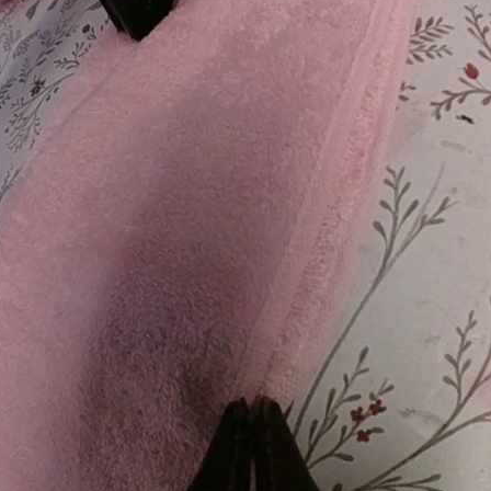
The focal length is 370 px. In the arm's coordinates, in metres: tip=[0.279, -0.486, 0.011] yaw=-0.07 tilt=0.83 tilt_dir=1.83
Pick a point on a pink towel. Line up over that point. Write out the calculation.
Pink towel: at (163, 269)
Spot straight below the gripper: (255, 414)
Gap right in the picture ≈ -0.030 m
Gap up in the picture ≈ 0.043 m
Picture right, in the arm's axes = (cos(yaw), sin(yaw)) = (cos(-0.07), sin(-0.07)) = (0.998, -0.070)
Picture up, in the arm's axes = (-sin(yaw), cos(yaw)) = (0.070, 0.998)
Move = gap right · picture right + gap up · picture up = -0.030 · (0.998, -0.070) + 0.043 · (0.070, 0.998) = (-0.027, 0.045) m
New position = tip + move = (0.279, -0.486) + (-0.027, 0.045) = (0.252, -0.441) m
Distance to move = √((-0.027)² + 0.045²) = 0.052 m
Lined up before the move (within 0.02 m)? 0.052 ≥ 0.02, so no
